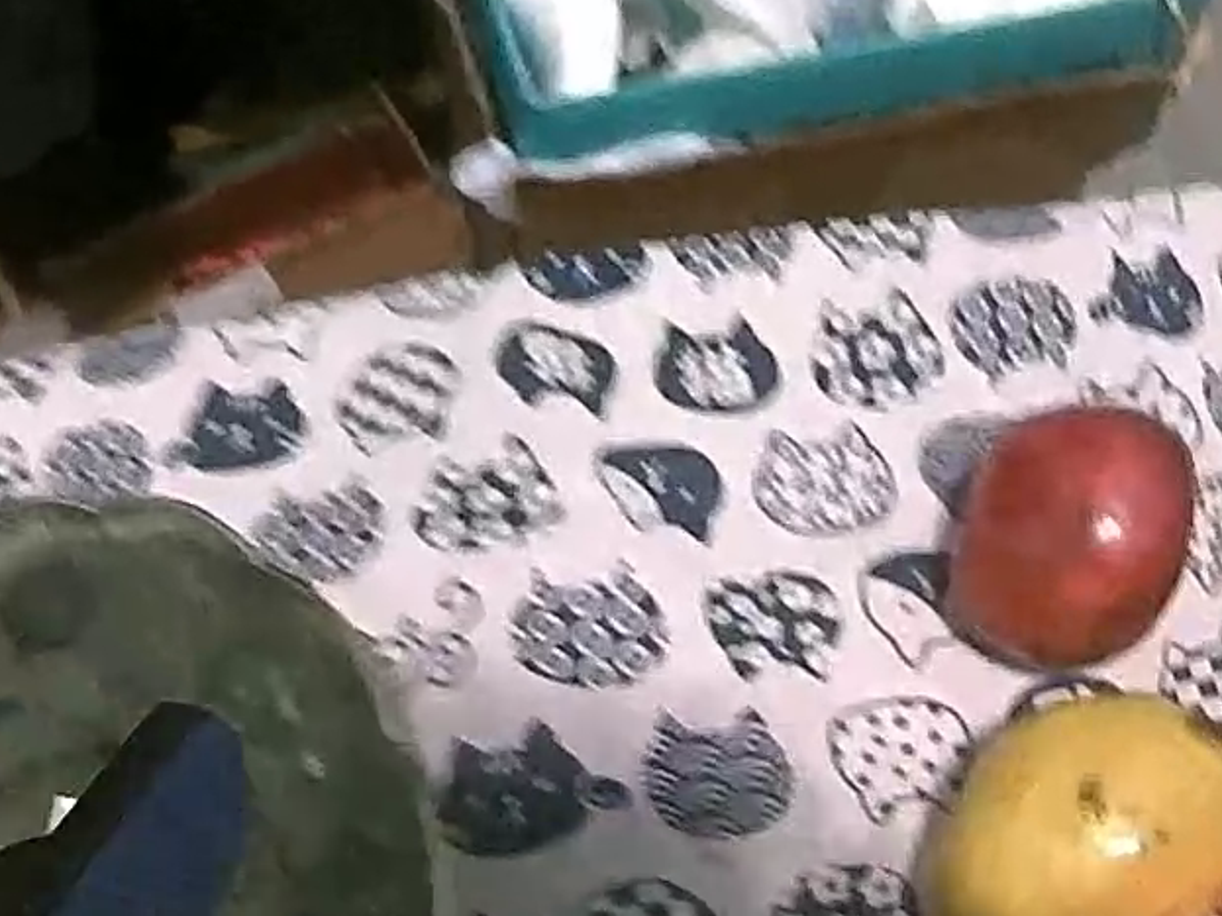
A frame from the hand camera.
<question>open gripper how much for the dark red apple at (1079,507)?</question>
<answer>6.0cm</answer>
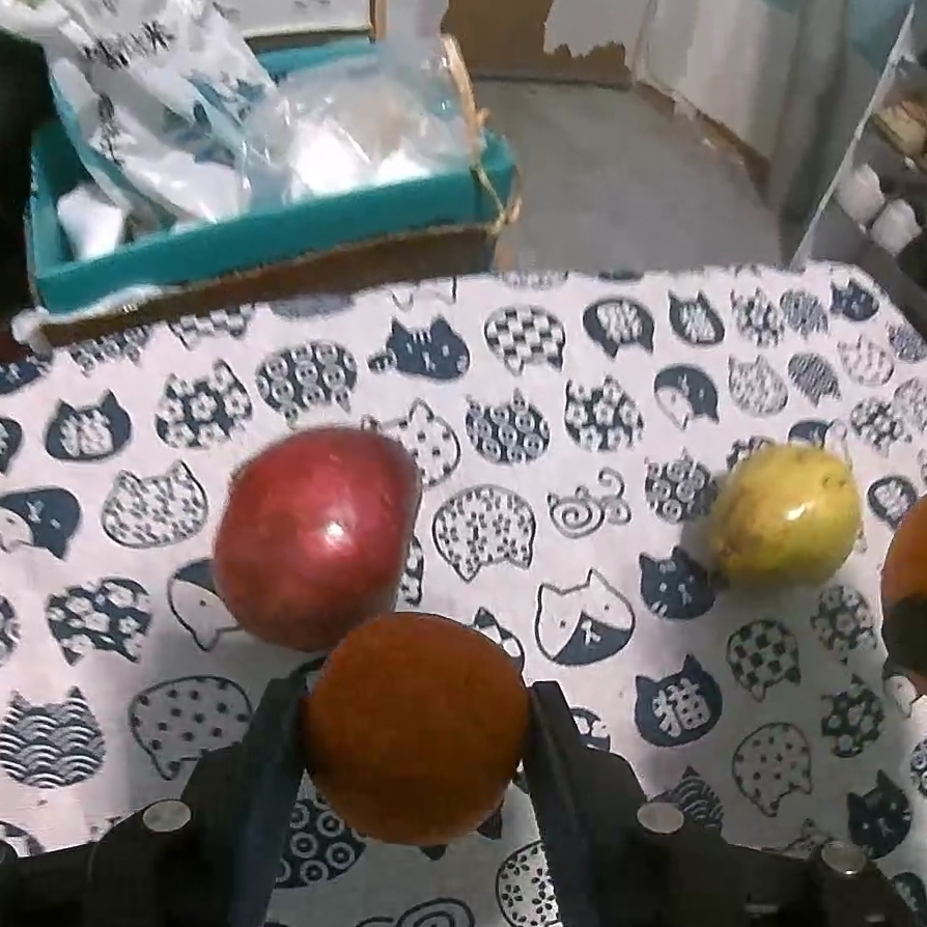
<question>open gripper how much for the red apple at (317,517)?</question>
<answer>5.6cm</answer>
